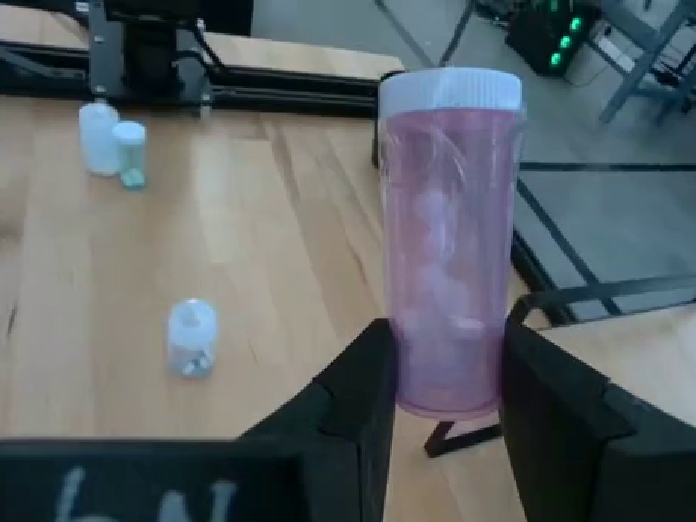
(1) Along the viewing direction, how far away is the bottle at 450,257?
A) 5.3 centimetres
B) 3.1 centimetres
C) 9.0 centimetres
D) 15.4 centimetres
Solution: C)
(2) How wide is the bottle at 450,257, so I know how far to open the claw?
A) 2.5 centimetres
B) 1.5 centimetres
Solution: A)
